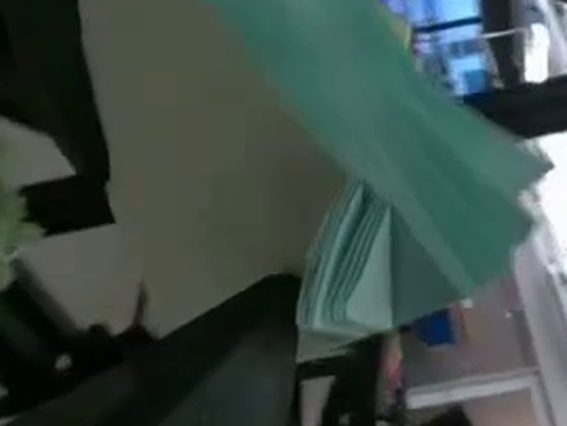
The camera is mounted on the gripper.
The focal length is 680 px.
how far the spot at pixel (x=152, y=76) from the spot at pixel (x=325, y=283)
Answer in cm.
4.9 cm or so.

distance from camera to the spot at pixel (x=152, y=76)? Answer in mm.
The camera is 123 mm from the spot at pixel (x=152, y=76).

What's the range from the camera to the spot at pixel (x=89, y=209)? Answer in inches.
21.5 in, roughly.

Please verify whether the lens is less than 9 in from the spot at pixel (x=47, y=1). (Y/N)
Y.

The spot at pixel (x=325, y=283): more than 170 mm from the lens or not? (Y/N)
N.

